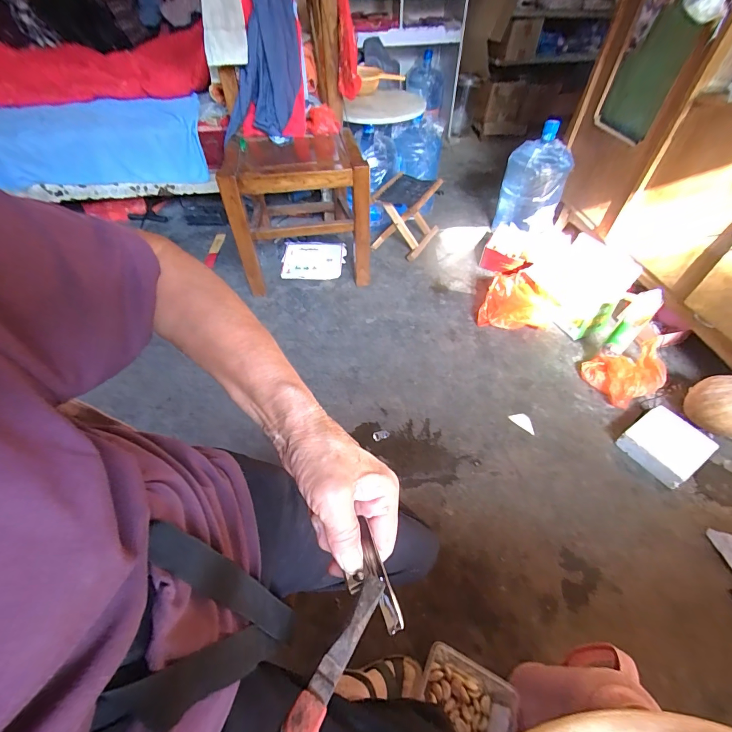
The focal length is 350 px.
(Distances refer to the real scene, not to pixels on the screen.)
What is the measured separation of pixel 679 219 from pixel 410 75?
186.9cm

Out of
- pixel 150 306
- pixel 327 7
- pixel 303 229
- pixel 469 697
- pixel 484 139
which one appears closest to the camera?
pixel 150 306

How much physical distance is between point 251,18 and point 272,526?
52.88 inches

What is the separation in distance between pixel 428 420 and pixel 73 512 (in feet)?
3.132

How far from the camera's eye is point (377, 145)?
1.412 meters

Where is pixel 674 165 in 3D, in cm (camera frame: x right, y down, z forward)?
(95.6, -62.0, 108.8)

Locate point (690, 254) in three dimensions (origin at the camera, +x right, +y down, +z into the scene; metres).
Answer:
(0.963, -0.331, 1.043)

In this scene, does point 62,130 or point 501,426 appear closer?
point 501,426

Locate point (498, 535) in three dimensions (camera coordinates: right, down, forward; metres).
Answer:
(0.331, 0.424, 0.879)

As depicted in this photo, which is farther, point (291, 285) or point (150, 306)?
point (291, 285)

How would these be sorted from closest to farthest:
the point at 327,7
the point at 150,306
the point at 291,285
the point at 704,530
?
the point at 150,306 < the point at 704,530 < the point at 327,7 < the point at 291,285

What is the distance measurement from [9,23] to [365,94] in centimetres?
149.7

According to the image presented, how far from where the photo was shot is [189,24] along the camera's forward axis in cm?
160.4

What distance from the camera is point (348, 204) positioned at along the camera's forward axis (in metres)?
1.640

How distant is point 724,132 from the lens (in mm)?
944

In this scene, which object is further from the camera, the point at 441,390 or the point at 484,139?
the point at 484,139

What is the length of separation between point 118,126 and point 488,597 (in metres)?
1.903

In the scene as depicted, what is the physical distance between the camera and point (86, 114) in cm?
129.7

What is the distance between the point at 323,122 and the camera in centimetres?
126.6

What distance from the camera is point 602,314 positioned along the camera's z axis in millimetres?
1182

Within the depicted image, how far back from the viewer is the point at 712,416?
92.9 cm

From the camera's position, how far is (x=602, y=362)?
44.12 inches

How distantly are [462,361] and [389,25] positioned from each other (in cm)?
188.2
